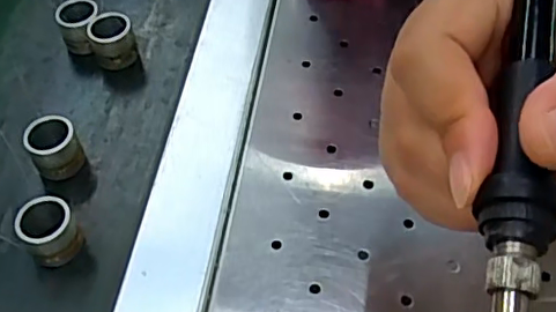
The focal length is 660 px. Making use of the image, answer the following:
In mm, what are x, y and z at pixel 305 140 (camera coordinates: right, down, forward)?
(14, -8, 335)

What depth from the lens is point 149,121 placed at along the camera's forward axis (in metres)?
0.359

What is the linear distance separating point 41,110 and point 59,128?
0.048m

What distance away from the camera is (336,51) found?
0.376 metres

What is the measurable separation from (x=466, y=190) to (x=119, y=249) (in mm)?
191

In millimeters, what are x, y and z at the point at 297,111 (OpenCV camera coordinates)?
(10, -23, 347)

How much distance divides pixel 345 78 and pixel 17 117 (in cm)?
18.2

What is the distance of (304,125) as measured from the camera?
1.120ft

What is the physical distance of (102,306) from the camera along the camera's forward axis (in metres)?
0.294

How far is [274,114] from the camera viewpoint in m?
0.349

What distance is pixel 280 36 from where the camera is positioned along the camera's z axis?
382mm

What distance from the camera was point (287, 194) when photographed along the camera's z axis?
0.317 m

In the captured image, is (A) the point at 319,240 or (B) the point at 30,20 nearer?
(A) the point at 319,240

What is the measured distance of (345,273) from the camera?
0.957ft

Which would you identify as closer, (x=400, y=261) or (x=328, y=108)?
(x=400, y=261)

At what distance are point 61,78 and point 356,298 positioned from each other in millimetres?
217

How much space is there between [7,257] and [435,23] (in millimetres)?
226

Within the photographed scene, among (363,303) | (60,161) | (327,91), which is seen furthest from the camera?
(327,91)

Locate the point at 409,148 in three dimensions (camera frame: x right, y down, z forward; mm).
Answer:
(39, -2, 196)

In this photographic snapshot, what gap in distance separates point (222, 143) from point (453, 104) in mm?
175

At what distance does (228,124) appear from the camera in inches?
13.49

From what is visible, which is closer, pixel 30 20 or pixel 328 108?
pixel 328 108

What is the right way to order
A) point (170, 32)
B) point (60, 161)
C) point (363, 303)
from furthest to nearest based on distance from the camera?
point (170, 32) > point (60, 161) > point (363, 303)
